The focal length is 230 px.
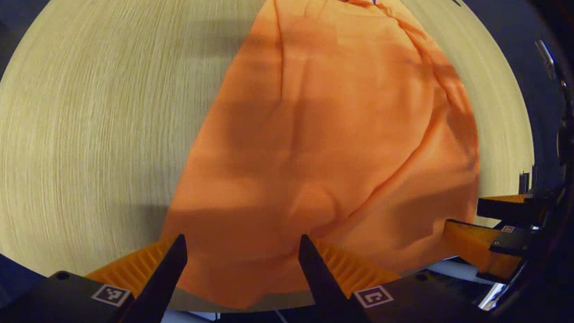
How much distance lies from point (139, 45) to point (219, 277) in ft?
0.88

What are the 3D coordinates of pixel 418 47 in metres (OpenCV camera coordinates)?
(0.192, -0.168, 0.231)

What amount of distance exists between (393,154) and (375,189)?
0.144 feet

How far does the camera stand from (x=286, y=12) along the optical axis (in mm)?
199

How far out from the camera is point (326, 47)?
8.02 inches

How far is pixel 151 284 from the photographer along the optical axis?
0.266 feet

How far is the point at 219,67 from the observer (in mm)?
181

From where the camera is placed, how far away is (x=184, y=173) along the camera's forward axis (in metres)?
0.17

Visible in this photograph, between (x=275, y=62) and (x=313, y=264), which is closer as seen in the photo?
(x=313, y=264)

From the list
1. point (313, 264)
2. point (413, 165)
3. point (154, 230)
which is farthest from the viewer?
point (413, 165)

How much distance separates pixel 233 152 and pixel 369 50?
197 millimetres

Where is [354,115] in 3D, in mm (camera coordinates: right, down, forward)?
(65, -48, 202)

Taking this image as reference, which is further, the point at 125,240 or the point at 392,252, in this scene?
the point at 392,252

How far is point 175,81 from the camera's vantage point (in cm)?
17.0

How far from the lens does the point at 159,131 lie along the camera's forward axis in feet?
0.54

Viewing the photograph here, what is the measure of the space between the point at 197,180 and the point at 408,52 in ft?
0.97

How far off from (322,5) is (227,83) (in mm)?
173

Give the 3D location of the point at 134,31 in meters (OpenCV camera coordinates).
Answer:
(-0.158, -0.162, 0.162)

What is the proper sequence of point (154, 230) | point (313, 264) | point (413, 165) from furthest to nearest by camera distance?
point (413, 165) → point (154, 230) → point (313, 264)

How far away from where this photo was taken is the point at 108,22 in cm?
15.3

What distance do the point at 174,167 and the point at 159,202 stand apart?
3.7cm

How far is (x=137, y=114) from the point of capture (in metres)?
0.16

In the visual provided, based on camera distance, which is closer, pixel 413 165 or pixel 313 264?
pixel 313 264
